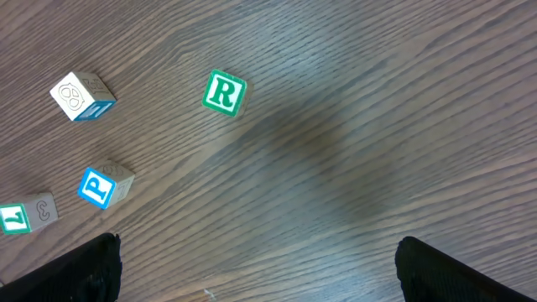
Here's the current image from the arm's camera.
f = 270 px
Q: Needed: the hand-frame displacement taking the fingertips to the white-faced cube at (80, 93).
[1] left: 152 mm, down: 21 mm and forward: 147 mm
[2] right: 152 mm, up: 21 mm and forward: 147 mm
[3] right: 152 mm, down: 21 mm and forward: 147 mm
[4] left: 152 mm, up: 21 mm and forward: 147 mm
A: 4
